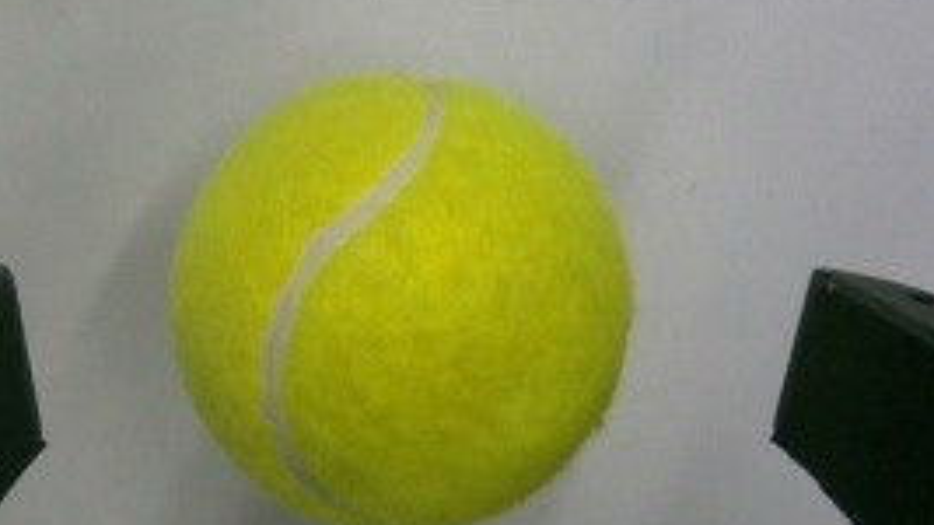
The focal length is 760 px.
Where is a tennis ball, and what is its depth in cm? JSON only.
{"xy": [404, 292], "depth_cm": 8.4}
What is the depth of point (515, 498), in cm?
9.9
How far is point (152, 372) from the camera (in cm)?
14.6
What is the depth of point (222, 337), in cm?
9.2
